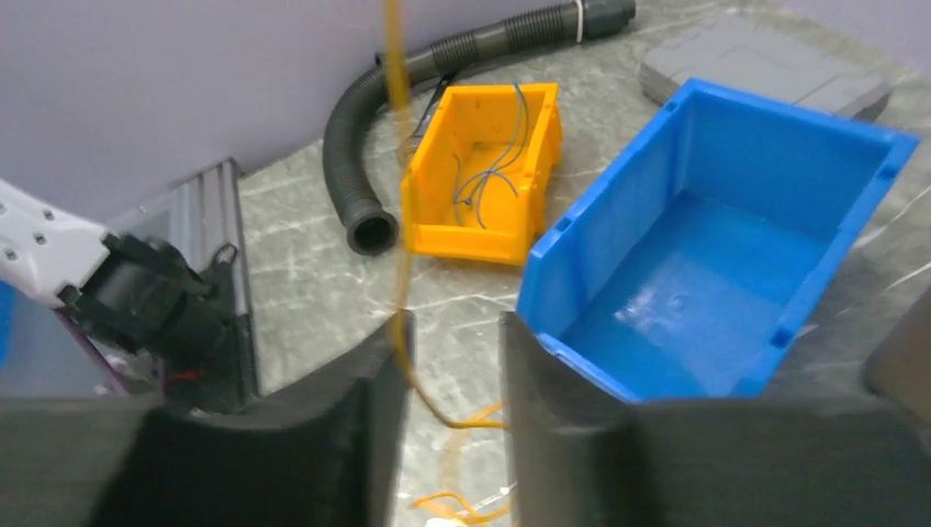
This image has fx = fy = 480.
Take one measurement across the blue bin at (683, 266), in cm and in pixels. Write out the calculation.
Actual span ~ 15.1 cm
Edges: (608, 168), (818, 300)
Apparent span = sqrt((818 - 608)**2 + (300 - 168)**2) = 248 px
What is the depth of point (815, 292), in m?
0.255
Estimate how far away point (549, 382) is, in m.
0.088
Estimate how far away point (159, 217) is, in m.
0.629
